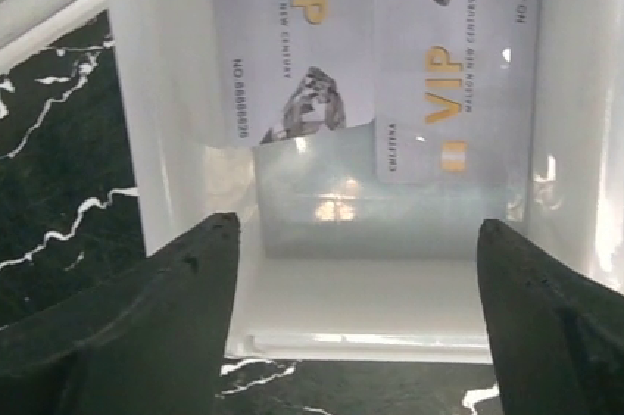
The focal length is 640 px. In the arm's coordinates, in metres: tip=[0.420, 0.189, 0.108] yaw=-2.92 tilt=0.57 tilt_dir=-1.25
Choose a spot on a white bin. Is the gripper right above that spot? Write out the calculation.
White bin: at (598, 93)
Where the gripper would land: (371, 136)
Error right in the picture ~ 0.055 m
Error up in the picture ~ 0.032 m
Picture right, in the arm's axes = (cos(yaw), sin(yaw)) = (cos(-2.92), sin(-2.92)) = (-0.976, -0.220)
Picture up, in the arm's axes = (-sin(yaw), cos(yaw)) = (0.220, -0.976)
Move = error right * picture right + error up * picture up = 0.055 * (-0.976, -0.220) + 0.032 * (0.220, -0.976) = (-0.047, -0.043) m
Target = tip + move = (0.420, 0.189) + (-0.047, -0.043) = (0.373, 0.146) m
Distance to move = sqrt((-0.047)**2 + (-0.043)**2) = 0.064 m
Lined up (within 0.02 m)? 0.064 >= 0.02, so no
